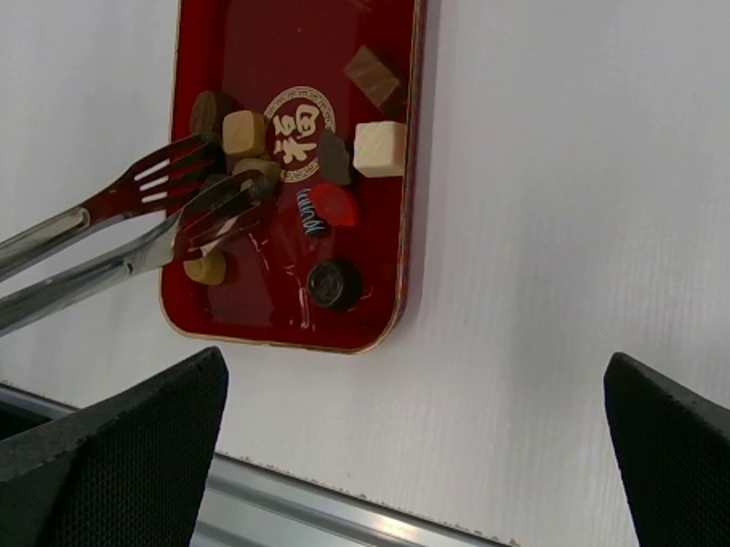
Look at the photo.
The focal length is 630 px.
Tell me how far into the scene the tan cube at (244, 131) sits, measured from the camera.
Estimated at 37.3 cm.

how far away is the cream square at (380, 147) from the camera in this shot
The depth is 31.9 cm.

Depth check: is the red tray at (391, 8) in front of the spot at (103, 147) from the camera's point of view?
yes

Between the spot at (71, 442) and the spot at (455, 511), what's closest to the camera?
The spot at (71, 442) is in front.

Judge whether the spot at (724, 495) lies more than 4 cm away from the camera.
yes

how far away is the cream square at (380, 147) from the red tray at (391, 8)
Close to 8.1 cm.

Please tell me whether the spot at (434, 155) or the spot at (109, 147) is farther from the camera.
The spot at (109, 147), I'd say.

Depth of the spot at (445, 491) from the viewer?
I'd estimate 30.4 cm.

